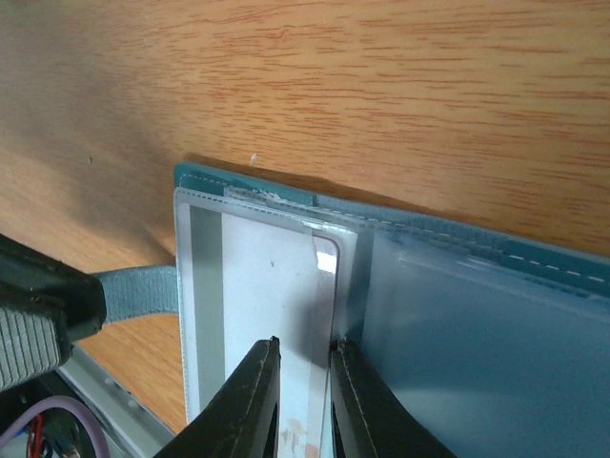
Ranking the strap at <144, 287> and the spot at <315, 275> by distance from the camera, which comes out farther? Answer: I think the strap at <144, 287>.
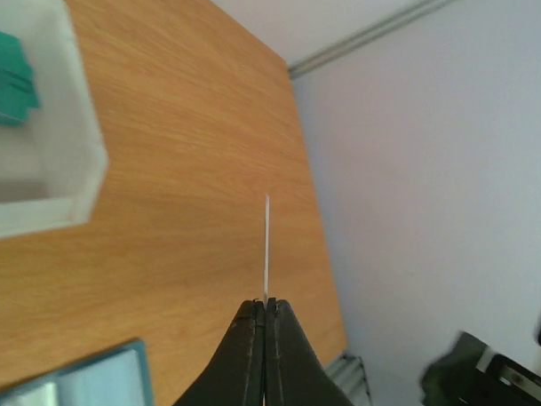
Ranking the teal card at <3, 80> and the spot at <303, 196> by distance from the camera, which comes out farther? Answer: I think the spot at <303, 196>.
